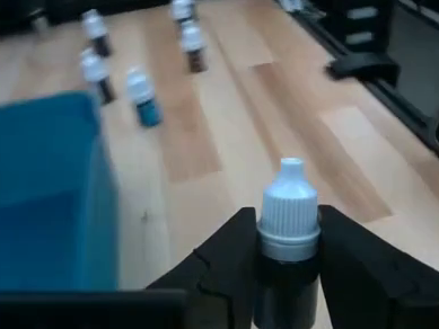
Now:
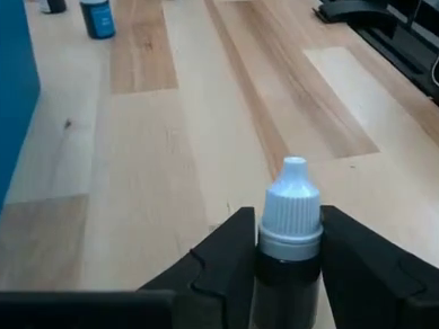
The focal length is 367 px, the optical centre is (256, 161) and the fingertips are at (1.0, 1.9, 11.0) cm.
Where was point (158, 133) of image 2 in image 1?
[216, 217]
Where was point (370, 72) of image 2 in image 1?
[379, 130]
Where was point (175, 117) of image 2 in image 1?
[226, 200]
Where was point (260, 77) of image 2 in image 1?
[286, 146]
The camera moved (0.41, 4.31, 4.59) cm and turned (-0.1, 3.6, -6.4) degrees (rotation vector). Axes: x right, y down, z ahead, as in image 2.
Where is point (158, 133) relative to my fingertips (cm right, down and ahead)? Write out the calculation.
Same point in image 1: (216, 217)
Lens distortion: small
Corrected for the turn = (216, 217) rotated by (0.1, -3.6, 6.4) degrees = (186, 211)
Disparity in y = 211 - 133 = 78 px
Pixels from centre = 211 - 161 = 50 px
Depth = (focal length * move down - pixels from centre * move ahead) / disparity = (367 * 4.31 - 50 * 4.59) / 78 = (1581.77 - 229.5) / 78 = 1352.27 / 78 = 17.3 cm
Right of the camera = (x - centre x) * depth / focal length = (158 - 256) * 17.3 / 367 = -4.6 cm
Down from the camera = (y - centre y) * depth / focal length = (133 - 161) * 17.3 / 367 = -1.3 cm
Offset = (right, down, depth) - fingertips = (-4.6, -1.3, 17.3) - (1.0, 1.9, 11.0) = (-5.6, -3.2, 6.3) cm
Between the fingers? no
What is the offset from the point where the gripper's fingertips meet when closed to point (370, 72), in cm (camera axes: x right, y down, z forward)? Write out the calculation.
Same point in image 1: (379, 130)
Lens distortion: small
Corrected for the turn = (379, 130) rotated by (0.1, -3.6, 6.4) degrees = (357, 142)
Disparity in y = 142 - 72 = 70 px
Pixels from centre = 142 - 161 = -19 px
Depth = (focal length * move down - pixels from centre * move ahead) / disparity = (367 * 4.31 - (-19) * 4.59) / 70 = (1581.77 - (-87.21)) / 70 = 1668.98 / 70 = 23.8 cm
Right of the camera = (x - centre x) * depth / focal length = (370 - 256) * 23.8 / 367 = 7.4 cm
Down from the camera = (y - centre y) * depth / focal length = (72 - 161) * 23.8 / 367 = -5.8 cm
Offset = (right, down, depth) - fingertips = (7.4, -5.8, 23.8) - (1.0, 1.9, 11.0) = (6.4, -7.7, 12.8) cm
Between the fingers? no
